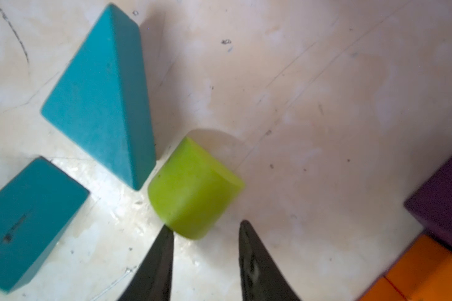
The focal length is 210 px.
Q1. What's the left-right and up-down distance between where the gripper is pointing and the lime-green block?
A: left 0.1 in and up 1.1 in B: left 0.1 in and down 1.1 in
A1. A: left 0.1 in and up 1.1 in

